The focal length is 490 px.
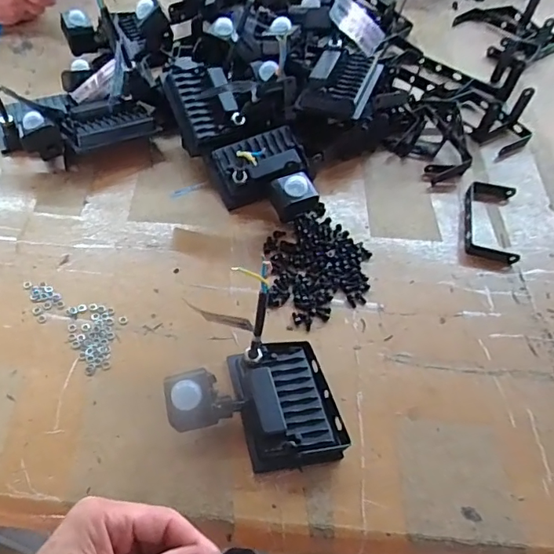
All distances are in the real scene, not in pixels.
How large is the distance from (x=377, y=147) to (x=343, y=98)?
8.8 cm

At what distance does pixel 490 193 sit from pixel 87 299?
1.533 feet

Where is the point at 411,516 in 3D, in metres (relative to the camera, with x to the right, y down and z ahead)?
(0.103, 0.188, 0.382)

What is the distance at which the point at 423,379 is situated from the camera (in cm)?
46.5

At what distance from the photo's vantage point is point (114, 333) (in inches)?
17.34

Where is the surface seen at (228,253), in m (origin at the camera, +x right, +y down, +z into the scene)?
(-0.054, -0.022, 0.522)

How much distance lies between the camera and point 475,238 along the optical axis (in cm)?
58.2

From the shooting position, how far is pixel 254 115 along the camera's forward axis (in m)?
0.59

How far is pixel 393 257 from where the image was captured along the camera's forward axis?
1.797 ft

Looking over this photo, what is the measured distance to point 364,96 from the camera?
607 mm

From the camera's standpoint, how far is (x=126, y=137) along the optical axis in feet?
1.92

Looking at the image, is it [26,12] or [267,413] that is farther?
[26,12]

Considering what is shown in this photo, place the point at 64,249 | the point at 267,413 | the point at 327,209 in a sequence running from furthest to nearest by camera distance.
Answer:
1. the point at 327,209
2. the point at 64,249
3. the point at 267,413

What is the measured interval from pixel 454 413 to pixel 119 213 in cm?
38.9

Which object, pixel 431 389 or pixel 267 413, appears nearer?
pixel 267 413

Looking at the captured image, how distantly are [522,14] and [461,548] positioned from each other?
80.4 cm

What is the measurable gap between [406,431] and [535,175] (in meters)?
0.38

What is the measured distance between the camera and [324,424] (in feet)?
1.31

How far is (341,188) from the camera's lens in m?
0.61

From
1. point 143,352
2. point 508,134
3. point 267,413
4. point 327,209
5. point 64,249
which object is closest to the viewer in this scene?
point 267,413

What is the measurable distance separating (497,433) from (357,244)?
0.733ft

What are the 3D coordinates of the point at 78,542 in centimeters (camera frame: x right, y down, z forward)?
(-10.2, 13.7, 22.3)

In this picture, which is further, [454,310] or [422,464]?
[454,310]
